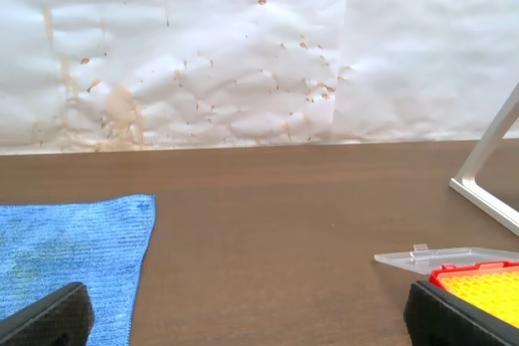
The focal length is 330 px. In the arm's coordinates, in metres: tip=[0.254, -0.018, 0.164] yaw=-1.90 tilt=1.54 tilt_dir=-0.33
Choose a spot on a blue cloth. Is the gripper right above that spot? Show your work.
Blue cloth: pixel (7, 251)
Where the gripper would land: below the picture
Error right in the picture ≈ -0.262 m
Error up in the picture ≈ 0.187 m
Picture right, in the arm's axes = (cos(yaw), sin(yaw)) = (cos(-1.90), sin(-1.90)) = (-0.323, -0.946)
Picture up, in the arm's axes = (-sin(yaw), cos(yaw)) = (0.946, -0.323)
Move = error right × picture right + error up × picture up = -0.262 × (-0.323, -0.946) + 0.187 × (0.946, -0.323) = (0.262, 0.187) m
New position = tip + move = (0.254, -0.018) + (0.262, 0.187) = (0.516, 0.169) m
Distance to move = √(0.262² + 0.187²) = 0.322 m
Lined up (within 0.02 m)? 0.322 ≥ 0.02, so no
